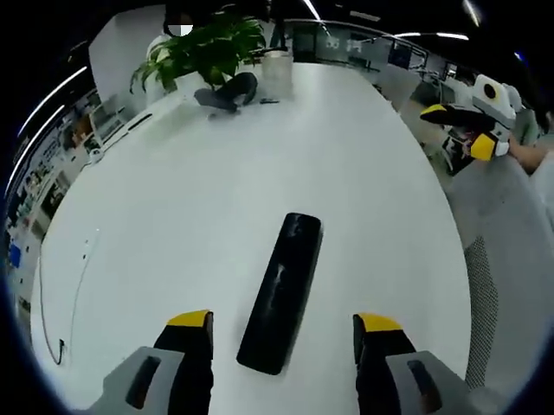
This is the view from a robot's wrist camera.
Prompt: I'm trying to figure out if the long black remote control at pixel (281, 294) or the spot at (318, 241) is closer to the camera. Which?
(A) the spot at (318, 241)
(B) the long black remote control at pixel (281, 294)
Response: B

Prompt: So how far is the spot at (230, 86) from the dark headset at pixel (224, 91), in m?
Response: 0.020 meters.

Prompt: Looking at this photo, what's the depth of the dark headset at pixel (224, 91)?
(A) 0.258 meters
(B) 0.371 meters
Response: B

Prompt: dist the long black remote control at pixel (281, 294) to the white table at pixel (199, 199)?
(A) 0.161 meters
(B) 0.077 meters
Response: A

